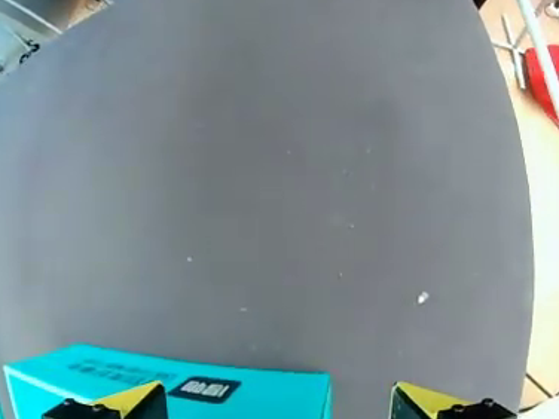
Operator: Depth reading at the spot at pixel (344, 387)?
Robot: The spot at pixel (344, 387) sits about 28.3 cm away.
Operator: Camera-to-spot at pixel (220, 245) range?
Robot: Roughly 33.7 cm from the viewpoint.
Operator: Depth estimate for the spot at pixel (189, 239), please.
Robot: It's about 34.6 cm away.
Operator: Tell me the distance from the viewpoint to the spot at pixel (345, 98).
Robot: The spot at pixel (345, 98) sits about 33.3 cm away.
Operator: The spot at pixel (378, 364) is how far from the camera?
Robot: 28.0 cm or so.
Operator: Camera-to-spot at pixel (140, 58) range?
Robot: 41.8 cm, roughly.
